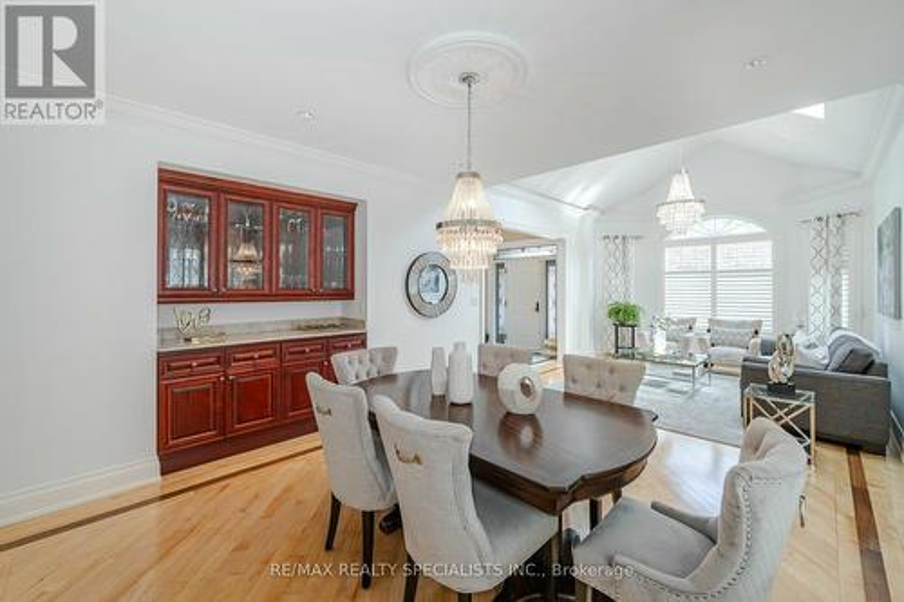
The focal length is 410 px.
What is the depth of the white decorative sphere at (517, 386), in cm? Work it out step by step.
Endpoints: (520, 363), (520, 415)
Real size ≈ 25.8 cm
Apparent size = 415 - 363 = 52 px
Depth = focal length * real size / apparent size = 410 * 25.8 / 52 = 203.4 cm
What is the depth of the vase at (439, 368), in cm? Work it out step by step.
Endpoints: (438, 346), (438, 396)
Real size ≈ 29.7 cm
Apparent size = 396 - 346 = 50 px
Depth = focal length * real size / apparent size = 410 * 29.7 / 50 = 243.5 cm
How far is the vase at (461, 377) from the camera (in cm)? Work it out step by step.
Endpoints: (461, 341), (459, 404)
Real size ≈ 34.6 cm
Apparent size = sqrt((461 - 459)^2 + (404 - 341)^2) = 63 px
Depth = focal length * real size / apparent size = 410 * 34.6 / 63 = 225.2 cm
